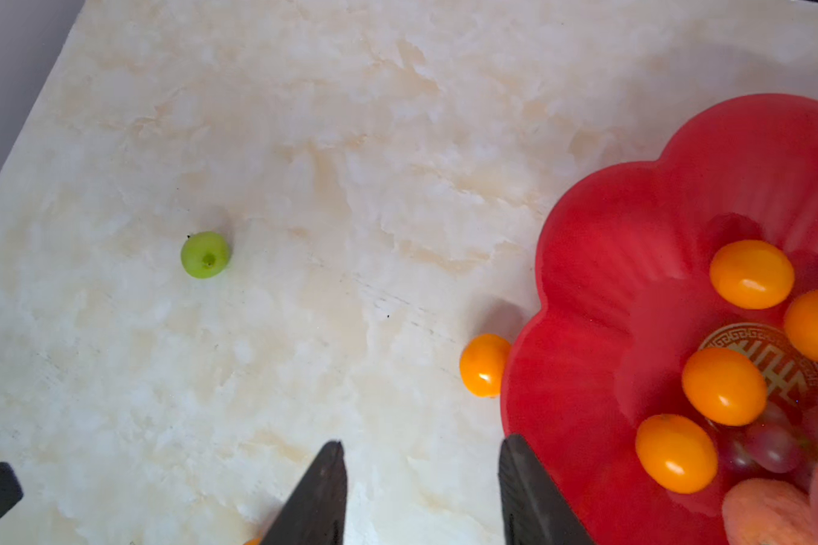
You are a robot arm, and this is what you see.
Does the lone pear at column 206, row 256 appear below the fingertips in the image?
No.
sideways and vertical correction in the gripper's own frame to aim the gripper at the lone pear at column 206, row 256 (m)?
Move the gripper 0.145 m to the left and 0.053 m down.
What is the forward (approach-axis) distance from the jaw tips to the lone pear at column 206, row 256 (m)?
0.179 m ahead.
